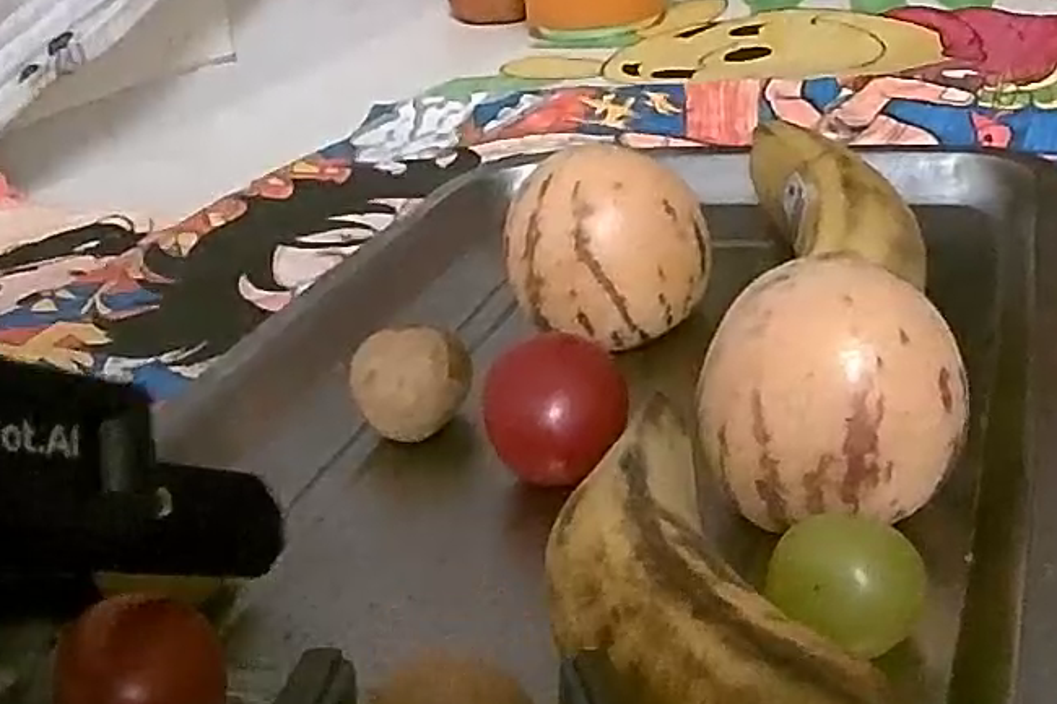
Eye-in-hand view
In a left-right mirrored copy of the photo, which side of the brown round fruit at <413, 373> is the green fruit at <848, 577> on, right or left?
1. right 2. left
2
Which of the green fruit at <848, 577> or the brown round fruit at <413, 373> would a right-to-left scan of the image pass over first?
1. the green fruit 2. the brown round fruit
1
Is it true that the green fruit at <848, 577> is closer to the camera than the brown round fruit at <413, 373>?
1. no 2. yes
2
